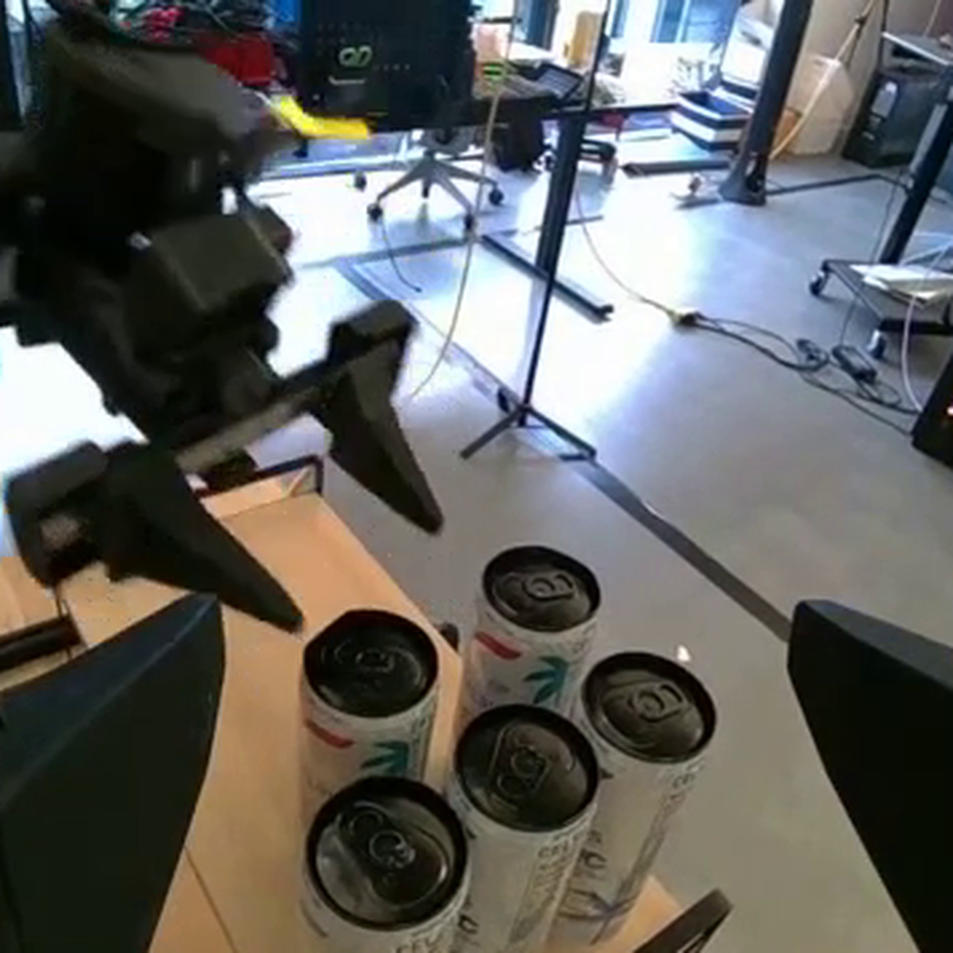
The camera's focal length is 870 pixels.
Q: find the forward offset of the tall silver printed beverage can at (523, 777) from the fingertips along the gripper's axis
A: 15.9 centimetres.
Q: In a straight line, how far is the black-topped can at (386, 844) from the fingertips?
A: 20.6 centimetres.
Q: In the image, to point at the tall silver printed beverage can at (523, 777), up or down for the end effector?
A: Down.
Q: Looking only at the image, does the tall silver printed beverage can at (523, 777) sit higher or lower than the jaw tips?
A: Lower.
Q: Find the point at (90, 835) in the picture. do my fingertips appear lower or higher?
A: Higher.
